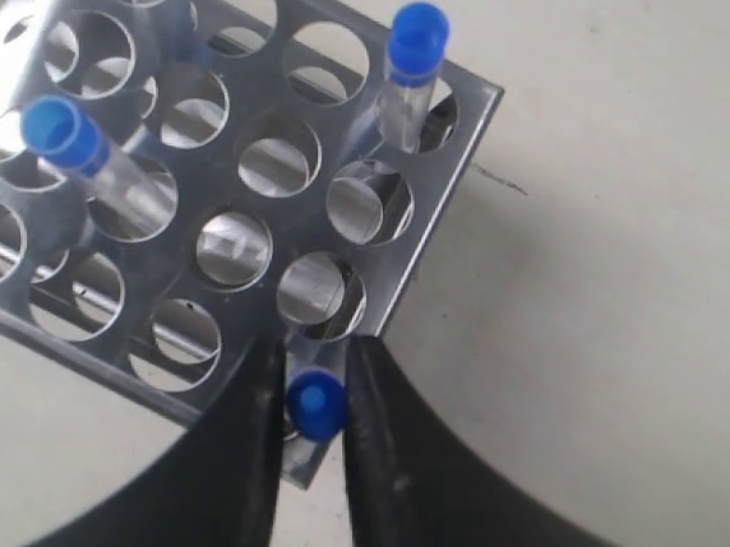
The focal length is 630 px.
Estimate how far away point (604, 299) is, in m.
0.247
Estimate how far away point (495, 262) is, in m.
0.246
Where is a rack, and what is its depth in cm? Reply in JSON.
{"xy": [234, 43], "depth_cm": 16.3}
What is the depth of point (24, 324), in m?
0.145
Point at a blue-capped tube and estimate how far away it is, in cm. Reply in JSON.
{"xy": [317, 404], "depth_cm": 10.9}
